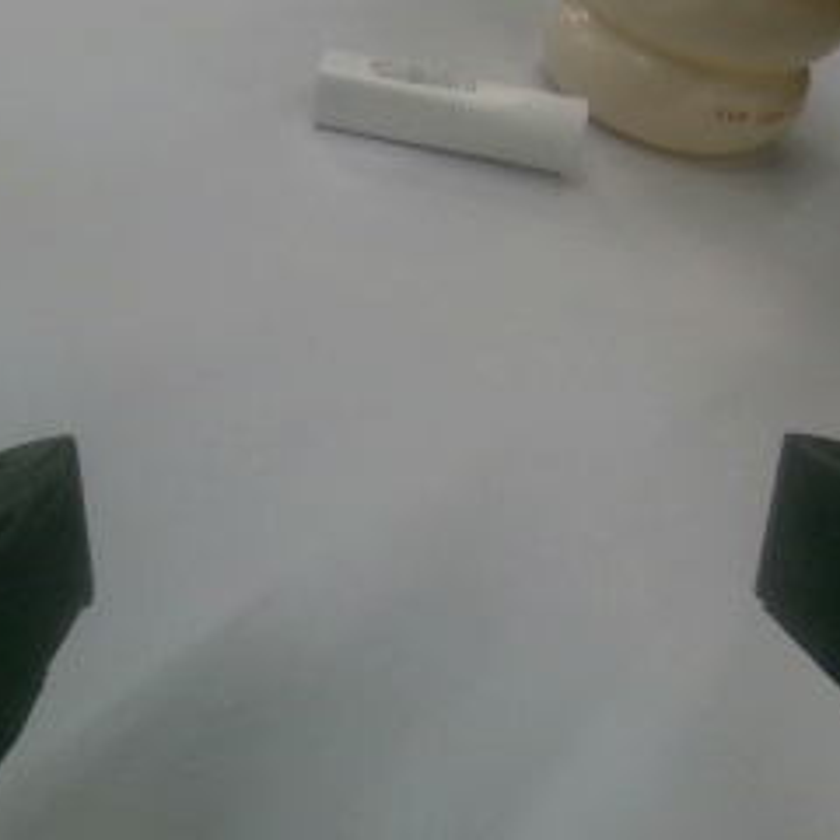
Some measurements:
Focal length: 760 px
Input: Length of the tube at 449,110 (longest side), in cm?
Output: 8.8
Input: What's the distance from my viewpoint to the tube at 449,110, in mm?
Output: 245
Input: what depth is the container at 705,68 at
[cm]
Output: 25.8
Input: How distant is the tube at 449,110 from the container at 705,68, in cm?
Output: 9.3
